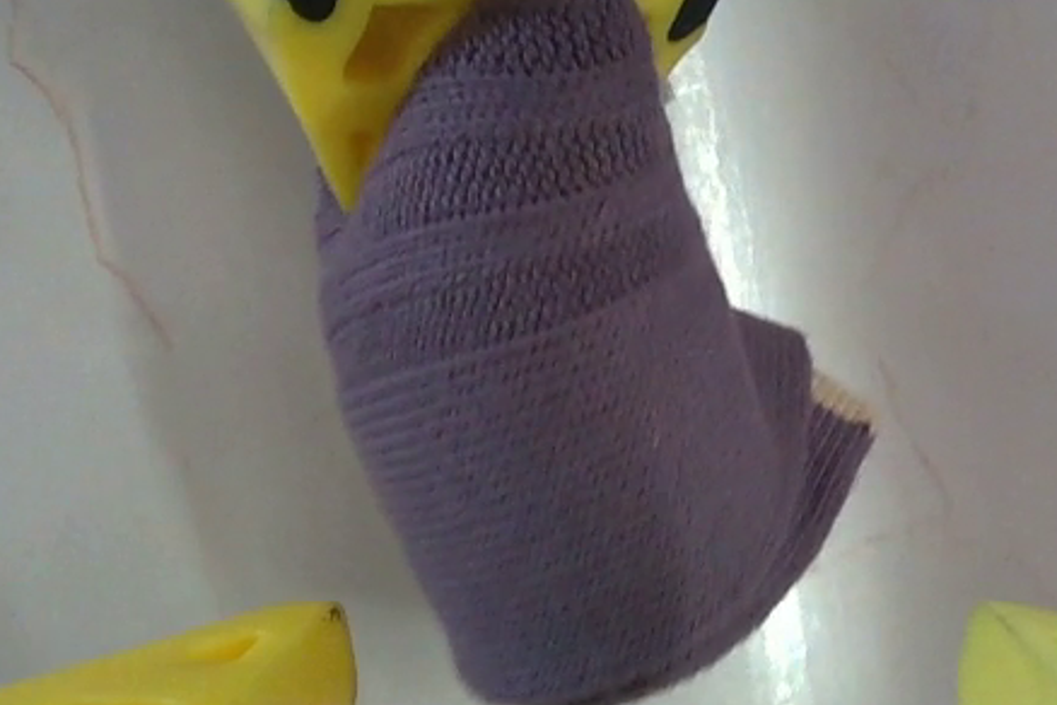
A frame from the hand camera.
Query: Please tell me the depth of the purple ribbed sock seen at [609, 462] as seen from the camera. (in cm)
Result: Around 10.9 cm.
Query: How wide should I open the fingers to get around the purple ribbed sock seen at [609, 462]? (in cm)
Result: Around 4.8 cm.
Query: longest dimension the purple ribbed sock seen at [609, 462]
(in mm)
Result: Around 77 mm.
